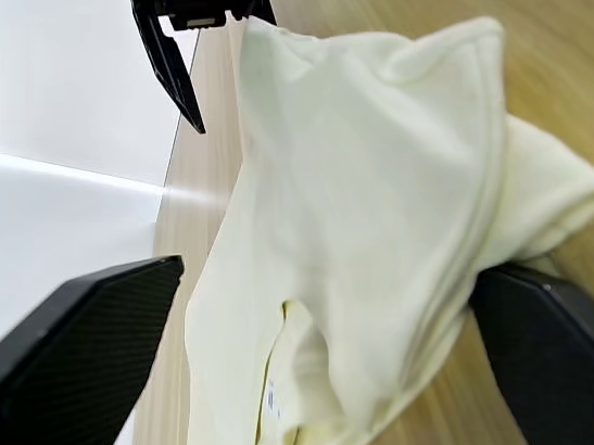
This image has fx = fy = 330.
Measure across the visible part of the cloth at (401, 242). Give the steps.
Real span ~ 13.4 cm
Opposite edges: (401, 37), (401, 409)
Span in the image = 409 - 37 = 372 px
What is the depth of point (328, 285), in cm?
12.6
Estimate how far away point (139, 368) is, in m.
0.078
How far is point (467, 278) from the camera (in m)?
0.079
